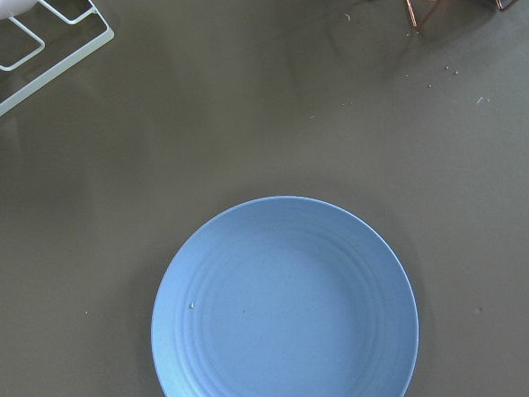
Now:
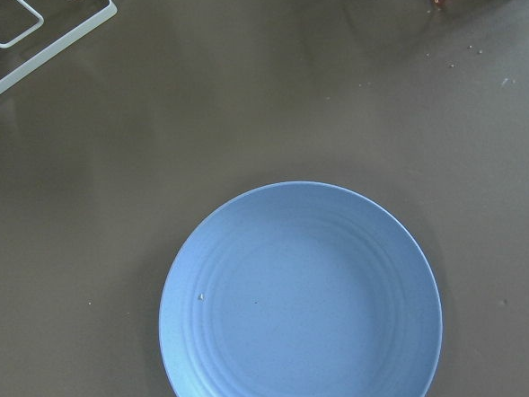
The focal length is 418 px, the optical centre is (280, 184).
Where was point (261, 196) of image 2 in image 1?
[248, 210]
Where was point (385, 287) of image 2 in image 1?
[366, 296]
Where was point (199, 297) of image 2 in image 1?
[190, 306]
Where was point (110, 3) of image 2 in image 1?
[107, 28]
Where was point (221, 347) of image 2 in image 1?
[210, 353]
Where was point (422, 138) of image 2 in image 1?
[401, 155]
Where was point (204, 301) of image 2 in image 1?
[194, 309]
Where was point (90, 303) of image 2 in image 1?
[87, 311]
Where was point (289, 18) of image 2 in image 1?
[276, 42]
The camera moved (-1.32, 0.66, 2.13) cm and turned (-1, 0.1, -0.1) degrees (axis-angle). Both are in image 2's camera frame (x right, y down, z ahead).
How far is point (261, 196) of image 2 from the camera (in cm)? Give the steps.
Same point in image 1: (248, 210)
Lens distortion: small
Corrected for the turn = (248, 210) rotated by (1, -0.1, 0.1) degrees = (247, 203)
Parallax in x = 247 − 261 = -14 px
Pixels from centre = 247 − 280 = -33 px
Depth = (focal length × move right − pixels from centre × move ahead) / parallax = (418 × (-1.32) − (-33) × 2.13) / (-14) = (-551.76 − (-70.29)) / (-14) = -481.47 / (-14) = 34.4 cm
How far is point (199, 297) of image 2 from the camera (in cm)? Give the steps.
Same point in image 1: (190, 306)
Lens distortion: small
Corrected for the turn = (190, 306) rotated by (1, -0.1, 0.1) degrees = (189, 298)
Parallax in x = 189 − 199 = -10 px
Pixels from centre = 189 − 280 = -91 px
Depth = (focal length × move right − pixels from centre × move ahead) / parallax = (418 × (-1.32) − (-91) × 2.13) / (-10) = (-551.76 − (-193.83)) / (-10) = -357.93 / (-10) = 35.8 cm
